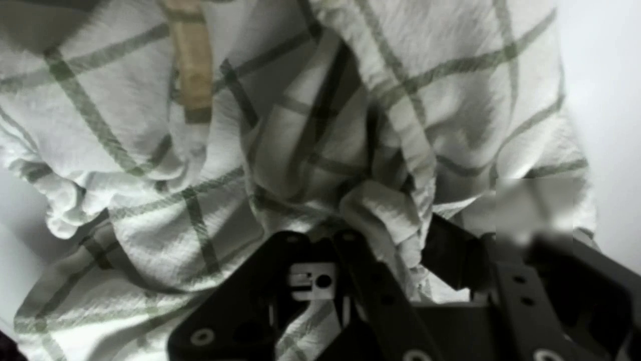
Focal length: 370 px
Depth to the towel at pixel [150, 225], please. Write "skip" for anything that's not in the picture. The towel at pixel [150, 225] sits about 15.0 cm away.
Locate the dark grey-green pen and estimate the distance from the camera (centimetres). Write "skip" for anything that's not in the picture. skip
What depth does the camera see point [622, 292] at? It's 10.8 cm away.
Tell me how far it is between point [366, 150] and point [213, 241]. Looks like 7.5 cm.
